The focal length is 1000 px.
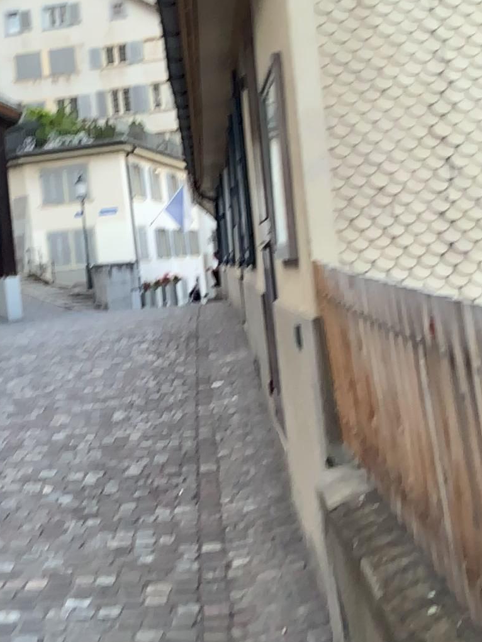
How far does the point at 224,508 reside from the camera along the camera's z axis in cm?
492

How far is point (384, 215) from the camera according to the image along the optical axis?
120 inches

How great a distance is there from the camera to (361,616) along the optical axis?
210 centimetres

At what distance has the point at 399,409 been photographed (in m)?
2.01

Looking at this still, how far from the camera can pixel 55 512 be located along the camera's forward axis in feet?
16.6

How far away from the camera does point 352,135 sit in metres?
3.04

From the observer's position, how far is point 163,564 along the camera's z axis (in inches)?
167

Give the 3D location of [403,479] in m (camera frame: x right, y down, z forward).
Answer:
(0.33, 0.32, 2.09)

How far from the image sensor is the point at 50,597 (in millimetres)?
3979

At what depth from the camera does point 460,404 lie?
152 cm
